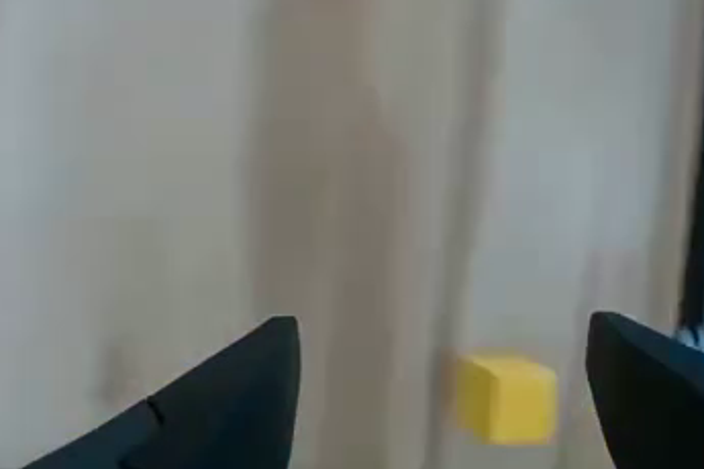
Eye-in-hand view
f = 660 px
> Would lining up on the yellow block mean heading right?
Yes
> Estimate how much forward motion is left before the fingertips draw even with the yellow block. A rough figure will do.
0.14 metres
